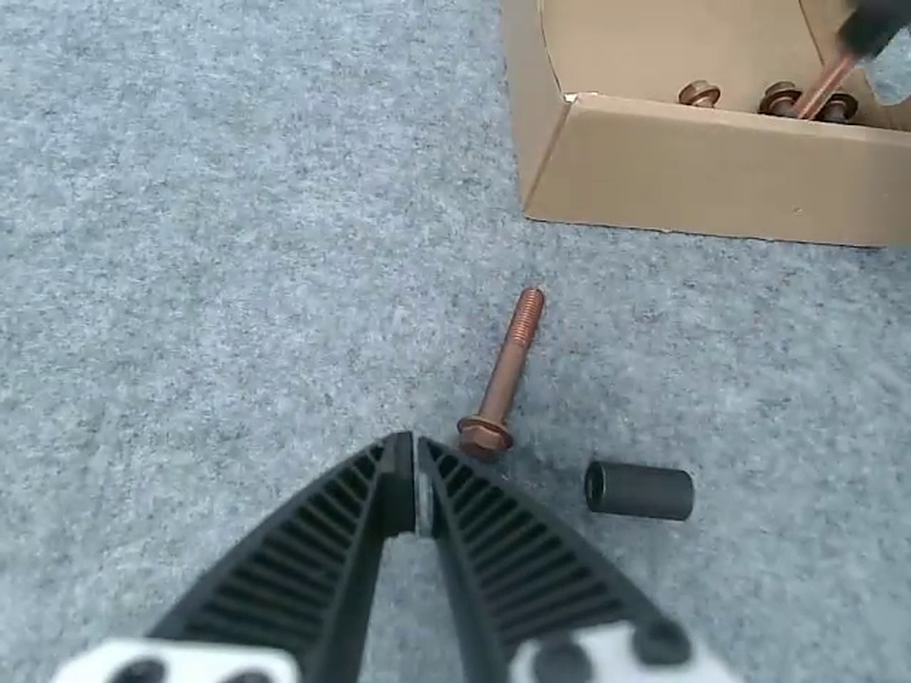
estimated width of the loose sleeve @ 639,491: 1.8cm.
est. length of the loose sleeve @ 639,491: 3.7cm.
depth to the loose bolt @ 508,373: 23.9cm.
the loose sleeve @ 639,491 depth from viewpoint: 22.2cm.
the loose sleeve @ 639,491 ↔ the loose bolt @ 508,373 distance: 6.2cm.
